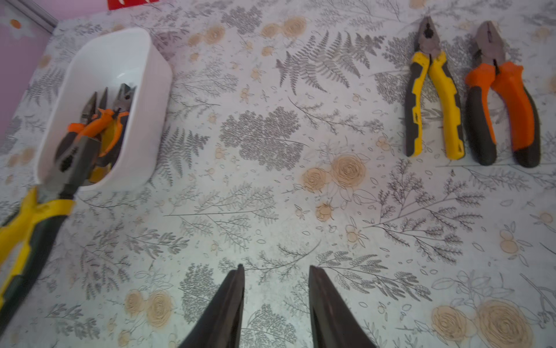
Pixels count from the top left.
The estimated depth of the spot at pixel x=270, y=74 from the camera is 30 centimeters.
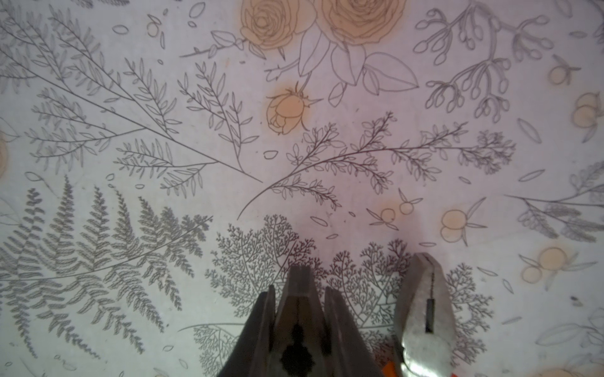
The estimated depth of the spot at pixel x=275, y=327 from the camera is 8 centimeters.
